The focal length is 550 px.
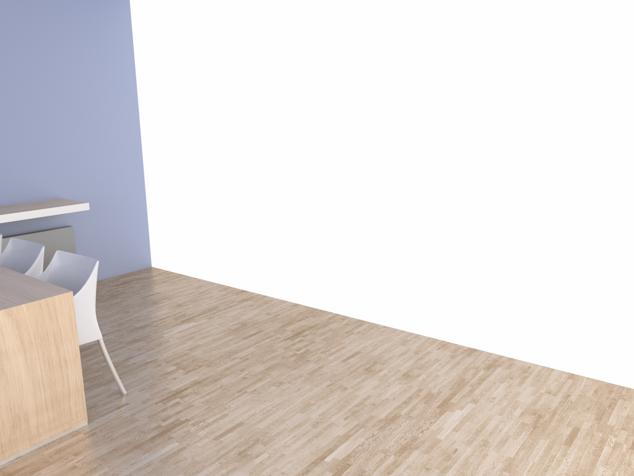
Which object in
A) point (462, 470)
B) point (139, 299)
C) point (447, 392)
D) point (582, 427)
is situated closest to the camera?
point (462, 470)

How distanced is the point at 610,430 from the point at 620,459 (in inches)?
9.7

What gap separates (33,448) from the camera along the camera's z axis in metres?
2.61

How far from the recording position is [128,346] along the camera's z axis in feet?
12.4

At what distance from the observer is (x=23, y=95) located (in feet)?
15.1

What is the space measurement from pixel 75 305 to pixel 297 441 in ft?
4.40

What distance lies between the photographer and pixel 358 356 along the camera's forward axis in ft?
11.8

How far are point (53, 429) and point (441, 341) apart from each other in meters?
2.43

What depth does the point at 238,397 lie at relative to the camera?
3.08 meters

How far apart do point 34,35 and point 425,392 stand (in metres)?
4.21

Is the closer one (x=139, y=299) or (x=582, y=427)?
(x=582, y=427)

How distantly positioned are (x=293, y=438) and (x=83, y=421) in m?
1.08

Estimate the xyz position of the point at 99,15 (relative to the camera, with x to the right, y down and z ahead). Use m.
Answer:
(-1.99, -2.04, 5.04)

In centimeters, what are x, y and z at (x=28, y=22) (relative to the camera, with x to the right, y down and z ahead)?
(-239, -179, 456)

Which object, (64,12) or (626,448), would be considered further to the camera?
(64,12)

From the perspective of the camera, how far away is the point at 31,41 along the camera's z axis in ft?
15.1

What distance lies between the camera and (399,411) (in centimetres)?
290

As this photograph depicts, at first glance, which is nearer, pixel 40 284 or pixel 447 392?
pixel 40 284

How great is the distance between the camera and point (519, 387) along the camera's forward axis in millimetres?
3148

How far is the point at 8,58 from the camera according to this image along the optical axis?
447cm

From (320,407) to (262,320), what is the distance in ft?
4.55

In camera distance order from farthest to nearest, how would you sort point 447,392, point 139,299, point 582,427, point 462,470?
point 139,299, point 447,392, point 582,427, point 462,470

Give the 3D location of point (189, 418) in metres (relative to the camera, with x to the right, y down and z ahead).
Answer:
(-0.67, 0.94, 2.87)
